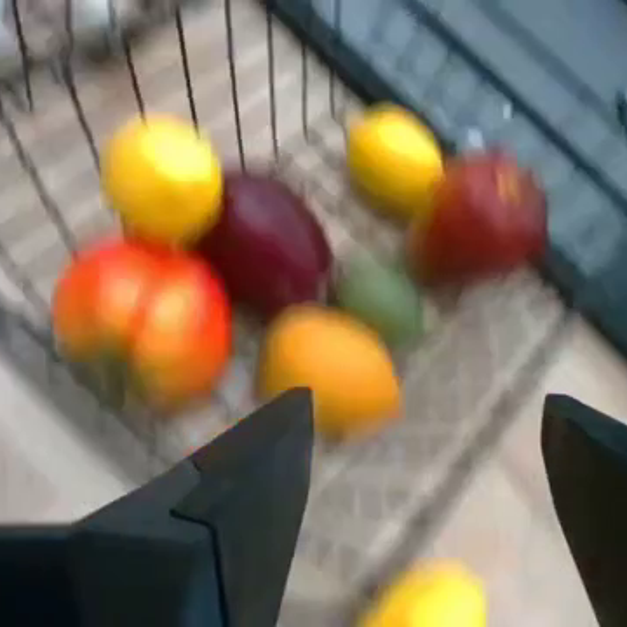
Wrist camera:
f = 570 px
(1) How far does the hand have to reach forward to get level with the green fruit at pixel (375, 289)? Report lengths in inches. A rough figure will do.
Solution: About 8 in along the axis.
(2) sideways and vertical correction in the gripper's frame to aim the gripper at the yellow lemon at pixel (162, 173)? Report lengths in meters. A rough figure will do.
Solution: Go 0.10 m to the left and 0.03 m up.
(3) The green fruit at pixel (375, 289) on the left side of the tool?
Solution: Yes.
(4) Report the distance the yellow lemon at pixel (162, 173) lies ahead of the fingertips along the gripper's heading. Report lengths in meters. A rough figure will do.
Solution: 0.13 m or so.
